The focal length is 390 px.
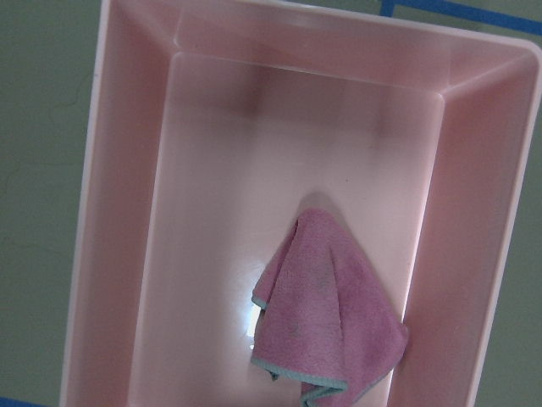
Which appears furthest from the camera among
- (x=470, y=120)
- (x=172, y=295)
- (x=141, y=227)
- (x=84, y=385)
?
(x=172, y=295)

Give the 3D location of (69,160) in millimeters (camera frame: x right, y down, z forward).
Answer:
(-166, -34, 320)

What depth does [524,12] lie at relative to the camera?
30.8cm

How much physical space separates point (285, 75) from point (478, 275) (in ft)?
0.649

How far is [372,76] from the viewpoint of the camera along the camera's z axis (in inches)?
11.86

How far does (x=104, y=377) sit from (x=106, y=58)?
21.7 cm

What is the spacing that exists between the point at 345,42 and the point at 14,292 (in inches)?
12.96

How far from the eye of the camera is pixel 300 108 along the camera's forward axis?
312mm

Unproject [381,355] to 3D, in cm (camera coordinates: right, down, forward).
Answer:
(8.8, 12.3, 31.4)

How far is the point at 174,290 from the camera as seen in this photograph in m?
0.327

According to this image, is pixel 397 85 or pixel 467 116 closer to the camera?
pixel 467 116

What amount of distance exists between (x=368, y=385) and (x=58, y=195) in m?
0.299

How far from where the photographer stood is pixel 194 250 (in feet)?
1.061

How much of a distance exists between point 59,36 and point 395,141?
28.0 centimetres

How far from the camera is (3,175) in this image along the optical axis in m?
0.321

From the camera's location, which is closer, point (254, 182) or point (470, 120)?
point (470, 120)

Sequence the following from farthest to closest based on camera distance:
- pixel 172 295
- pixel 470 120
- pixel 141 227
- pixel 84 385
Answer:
pixel 172 295, pixel 141 227, pixel 470 120, pixel 84 385

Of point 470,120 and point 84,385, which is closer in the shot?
point 84,385

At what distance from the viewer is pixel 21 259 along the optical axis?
0.328m

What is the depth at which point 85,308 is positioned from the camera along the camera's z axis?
0.236m

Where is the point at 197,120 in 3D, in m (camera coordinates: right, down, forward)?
(-0.059, -0.065, 0.313)

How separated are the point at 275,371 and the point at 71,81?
0.273 meters

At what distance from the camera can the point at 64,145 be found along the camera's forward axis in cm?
31.8
